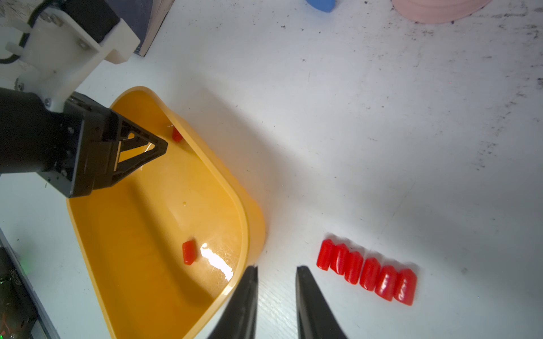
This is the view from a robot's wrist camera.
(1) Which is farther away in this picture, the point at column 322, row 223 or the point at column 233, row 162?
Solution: The point at column 233, row 162.
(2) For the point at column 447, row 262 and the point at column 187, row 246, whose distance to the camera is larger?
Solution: The point at column 187, row 246.
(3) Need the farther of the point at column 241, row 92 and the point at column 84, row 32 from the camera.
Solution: The point at column 241, row 92.
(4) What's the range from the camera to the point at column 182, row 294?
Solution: 21.2 cm.
